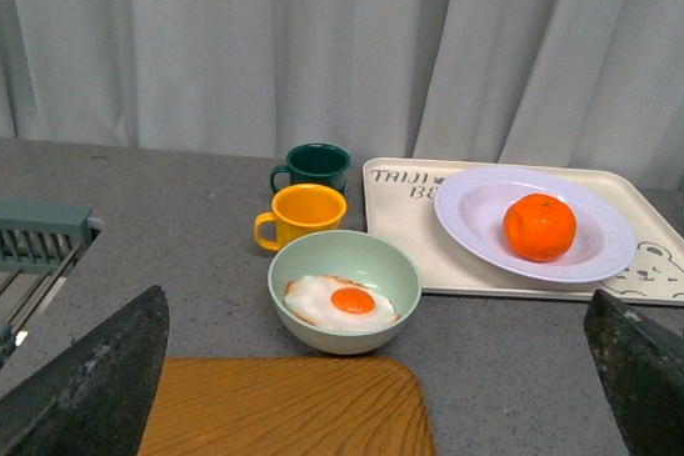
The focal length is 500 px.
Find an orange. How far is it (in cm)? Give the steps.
Position in the image: (540, 225)
Edges: (503, 228), (575, 228)
Size in the image = 575 − 503 = 72 px
Real size ≈ 7.3 cm
Distance = focal length × real size / size in the image = 500 × 7.3 / 72 = 50.7 cm
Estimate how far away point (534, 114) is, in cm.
66.2
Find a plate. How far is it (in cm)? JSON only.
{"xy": [473, 200], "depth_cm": 63.7}
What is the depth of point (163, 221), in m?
0.59
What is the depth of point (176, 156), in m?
0.72
